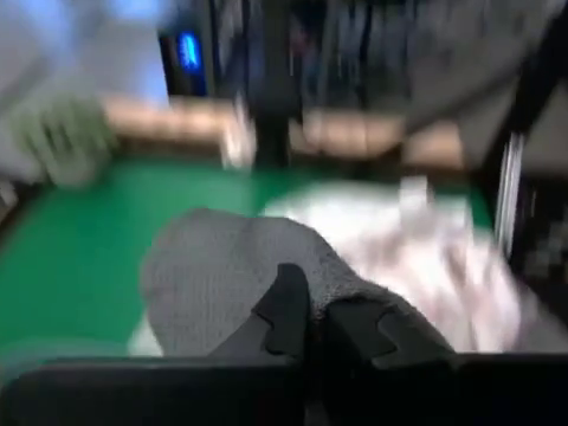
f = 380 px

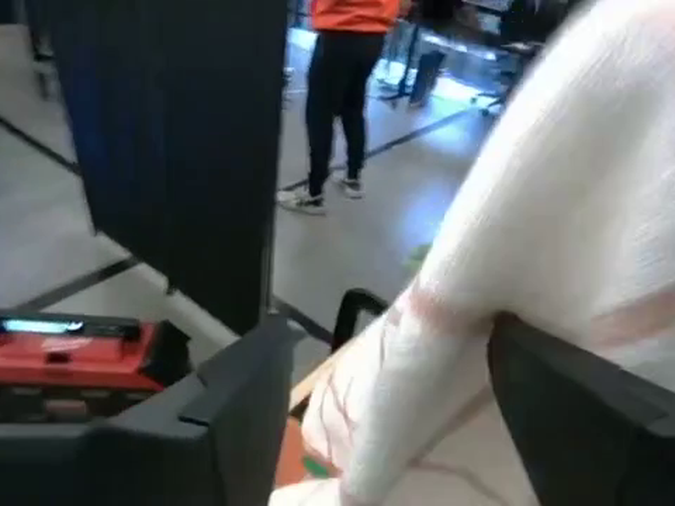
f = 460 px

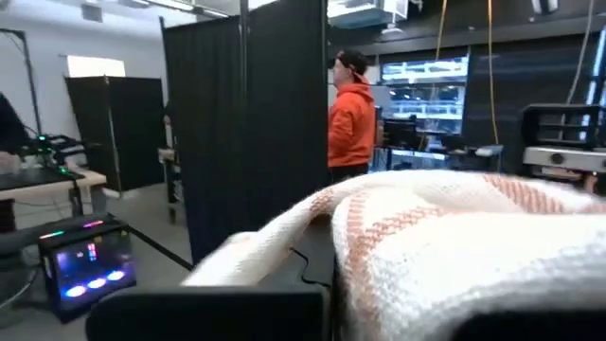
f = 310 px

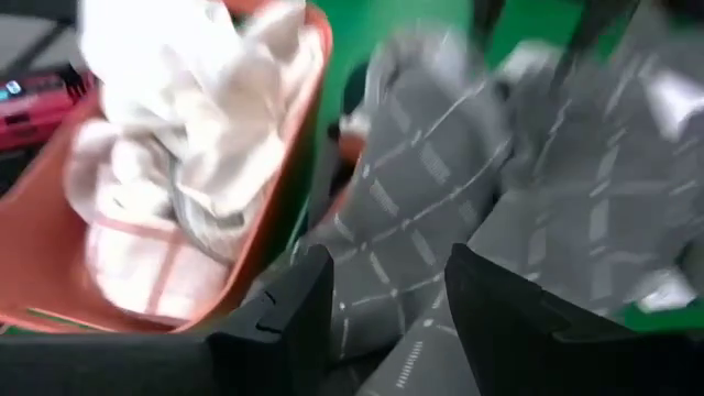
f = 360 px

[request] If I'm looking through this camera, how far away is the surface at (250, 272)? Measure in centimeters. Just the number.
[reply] 20.9
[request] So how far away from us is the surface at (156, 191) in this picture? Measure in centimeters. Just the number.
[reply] 24.1
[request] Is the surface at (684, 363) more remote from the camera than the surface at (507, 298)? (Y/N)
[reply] N
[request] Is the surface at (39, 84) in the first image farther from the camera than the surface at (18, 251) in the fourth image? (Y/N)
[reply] Y
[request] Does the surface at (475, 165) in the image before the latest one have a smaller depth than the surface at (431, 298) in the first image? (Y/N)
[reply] N
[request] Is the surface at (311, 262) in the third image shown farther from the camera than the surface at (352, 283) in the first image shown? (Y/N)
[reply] N
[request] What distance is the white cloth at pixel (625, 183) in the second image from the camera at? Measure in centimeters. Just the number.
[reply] 8.8
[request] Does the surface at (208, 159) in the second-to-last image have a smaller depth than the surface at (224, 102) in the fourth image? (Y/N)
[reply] N
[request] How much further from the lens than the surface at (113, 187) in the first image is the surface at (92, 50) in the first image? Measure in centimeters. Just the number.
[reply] 248.5
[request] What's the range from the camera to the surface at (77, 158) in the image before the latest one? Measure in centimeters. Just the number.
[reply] 264.1
